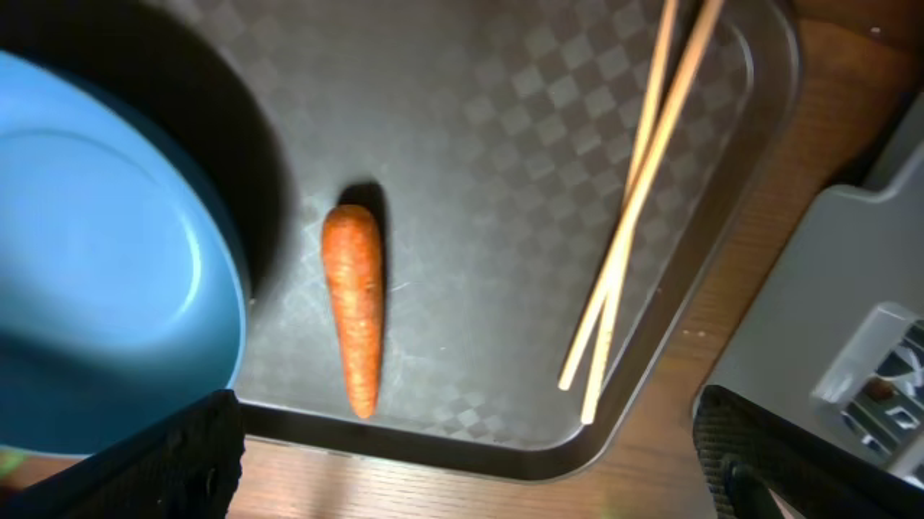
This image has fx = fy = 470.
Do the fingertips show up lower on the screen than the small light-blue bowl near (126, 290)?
yes
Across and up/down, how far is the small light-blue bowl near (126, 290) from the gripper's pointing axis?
left 180 mm, then down 49 mm
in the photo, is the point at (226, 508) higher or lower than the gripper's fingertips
lower
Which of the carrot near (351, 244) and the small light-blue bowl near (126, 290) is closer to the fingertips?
the carrot
